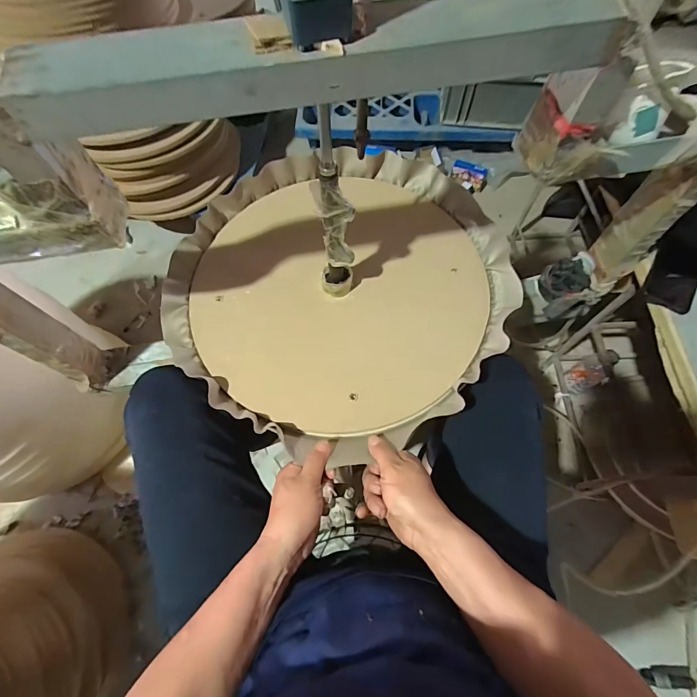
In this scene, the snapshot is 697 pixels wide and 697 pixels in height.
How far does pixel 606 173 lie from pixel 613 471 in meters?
0.74

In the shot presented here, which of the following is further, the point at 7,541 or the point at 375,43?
the point at 7,541

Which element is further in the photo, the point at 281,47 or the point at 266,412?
the point at 266,412

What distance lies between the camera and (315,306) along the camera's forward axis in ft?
1.97

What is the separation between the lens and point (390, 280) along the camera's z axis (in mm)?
620

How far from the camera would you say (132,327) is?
127.1 cm

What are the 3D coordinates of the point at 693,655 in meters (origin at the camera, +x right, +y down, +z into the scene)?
(0.756, 0.675, 0.833)

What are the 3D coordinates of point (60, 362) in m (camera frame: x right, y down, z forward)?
(-0.485, 0.024, 0.640)

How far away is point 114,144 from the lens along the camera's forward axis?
39.73 inches

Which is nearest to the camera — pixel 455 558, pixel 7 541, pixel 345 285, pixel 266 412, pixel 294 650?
pixel 294 650

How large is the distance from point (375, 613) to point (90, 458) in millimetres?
935

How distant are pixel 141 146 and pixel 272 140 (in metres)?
0.51

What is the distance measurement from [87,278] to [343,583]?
1.45 metres

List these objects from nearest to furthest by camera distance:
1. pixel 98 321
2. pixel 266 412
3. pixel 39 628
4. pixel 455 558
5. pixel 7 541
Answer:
pixel 455 558, pixel 266 412, pixel 39 628, pixel 7 541, pixel 98 321

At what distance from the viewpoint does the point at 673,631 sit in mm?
856

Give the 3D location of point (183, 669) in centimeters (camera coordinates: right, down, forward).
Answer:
(-14.0, 27.1, 32.1)

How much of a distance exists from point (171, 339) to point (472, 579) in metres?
0.50

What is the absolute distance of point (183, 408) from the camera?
0.49m

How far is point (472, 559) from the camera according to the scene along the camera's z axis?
36.7 cm

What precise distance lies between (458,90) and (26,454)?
5.327 feet

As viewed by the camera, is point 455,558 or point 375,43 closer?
point 375,43

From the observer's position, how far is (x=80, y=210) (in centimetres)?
36.5

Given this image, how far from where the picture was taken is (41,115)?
29.8 centimetres
